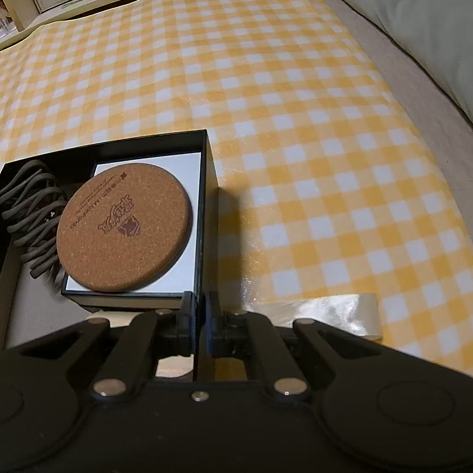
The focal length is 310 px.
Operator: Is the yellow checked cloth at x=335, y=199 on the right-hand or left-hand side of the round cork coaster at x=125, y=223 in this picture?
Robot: right
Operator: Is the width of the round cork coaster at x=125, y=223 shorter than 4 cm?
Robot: no
